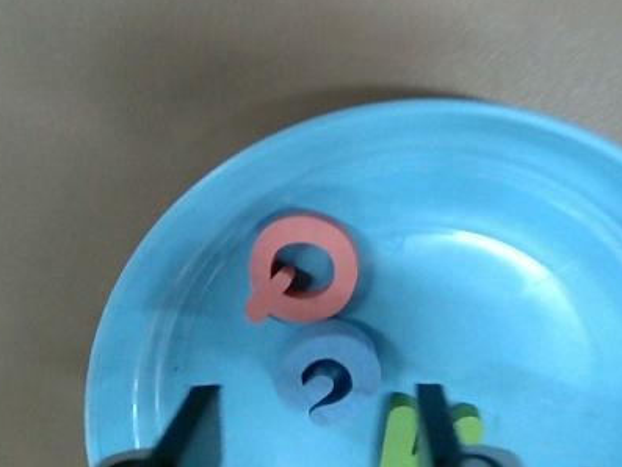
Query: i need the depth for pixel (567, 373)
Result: 182mm
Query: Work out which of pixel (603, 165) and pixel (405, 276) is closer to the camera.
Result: Pixel (603, 165)
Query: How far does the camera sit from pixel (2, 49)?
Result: 183mm
